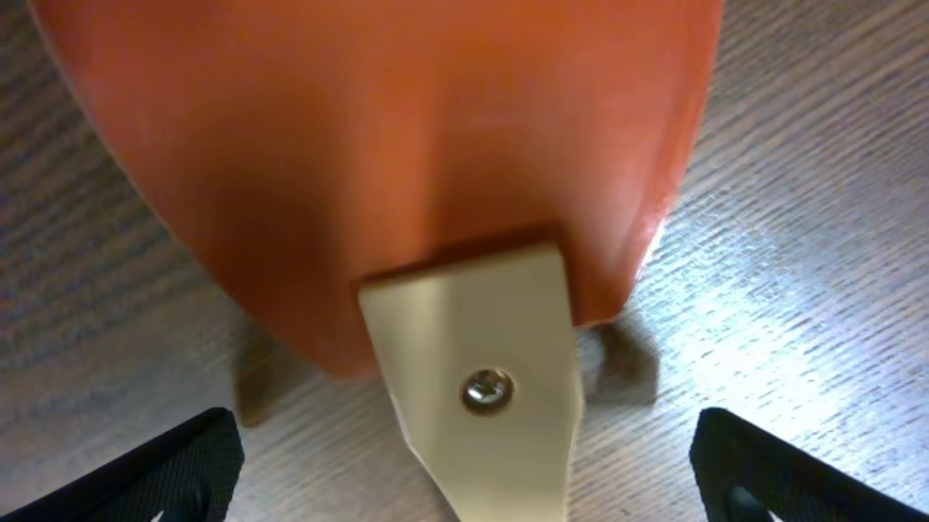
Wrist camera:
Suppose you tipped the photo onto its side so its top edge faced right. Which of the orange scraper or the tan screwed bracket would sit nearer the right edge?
The orange scraper

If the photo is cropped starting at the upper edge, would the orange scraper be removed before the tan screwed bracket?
Yes

